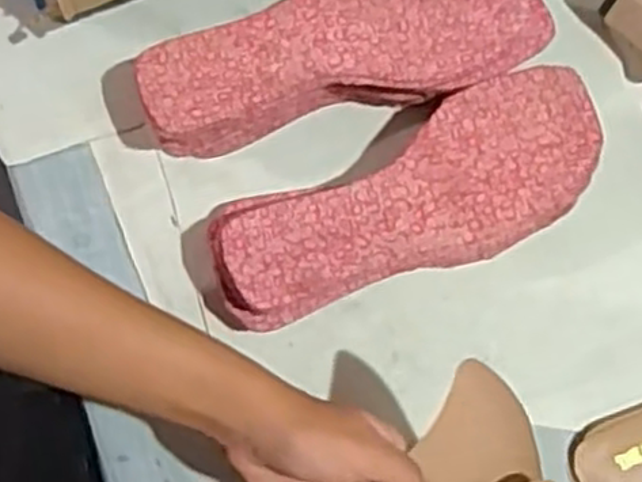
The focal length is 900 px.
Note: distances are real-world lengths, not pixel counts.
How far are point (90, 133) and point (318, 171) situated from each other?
0.152 metres

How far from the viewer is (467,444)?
1.511ft

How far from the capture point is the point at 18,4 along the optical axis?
581 mm

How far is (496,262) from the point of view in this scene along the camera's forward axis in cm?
60.4

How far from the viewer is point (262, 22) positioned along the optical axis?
55.0cm

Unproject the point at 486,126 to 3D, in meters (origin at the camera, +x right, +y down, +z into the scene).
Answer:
(0.098, -0.069, 0.560)

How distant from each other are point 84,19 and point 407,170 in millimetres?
238

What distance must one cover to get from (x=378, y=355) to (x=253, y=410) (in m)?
0.172

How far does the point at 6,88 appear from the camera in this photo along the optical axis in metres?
0.571

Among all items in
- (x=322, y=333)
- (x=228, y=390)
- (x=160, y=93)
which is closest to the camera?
(x=228, y=390)

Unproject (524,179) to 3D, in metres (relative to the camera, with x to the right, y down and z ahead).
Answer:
(0.119, -0.036, 0.555)

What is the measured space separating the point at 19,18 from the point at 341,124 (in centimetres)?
22.6

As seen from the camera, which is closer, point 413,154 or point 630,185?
point 413,154

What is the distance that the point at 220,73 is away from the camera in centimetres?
53.6

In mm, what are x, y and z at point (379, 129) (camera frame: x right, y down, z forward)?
(38, -75, 618)

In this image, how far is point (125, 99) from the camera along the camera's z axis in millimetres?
583

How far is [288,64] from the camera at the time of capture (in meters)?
0.546

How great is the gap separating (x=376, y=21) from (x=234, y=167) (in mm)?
128

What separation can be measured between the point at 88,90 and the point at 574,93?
303 millimetres

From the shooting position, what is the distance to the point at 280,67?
1.789ft

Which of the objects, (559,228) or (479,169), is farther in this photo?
(559,228)

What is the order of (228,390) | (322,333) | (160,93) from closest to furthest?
(228,390) → (160,93) → (322,333)
